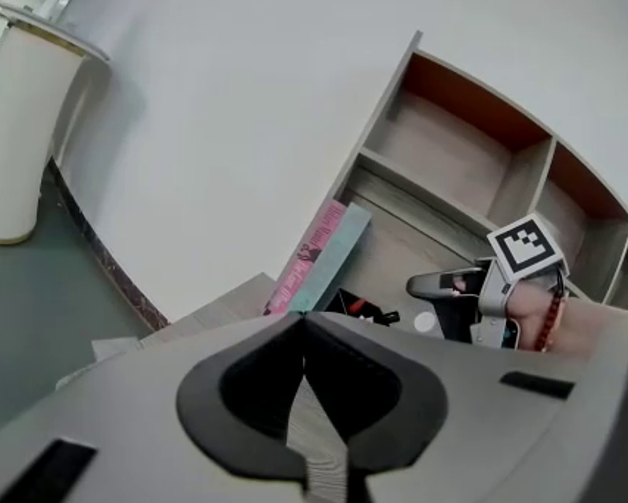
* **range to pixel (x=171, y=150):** 539 millimeters
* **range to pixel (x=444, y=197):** 309 millimeters
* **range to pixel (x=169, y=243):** 590 millimeters
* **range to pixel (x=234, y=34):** 436 millimeters
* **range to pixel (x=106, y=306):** 645 millimeters
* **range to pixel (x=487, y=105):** 291 millimeters
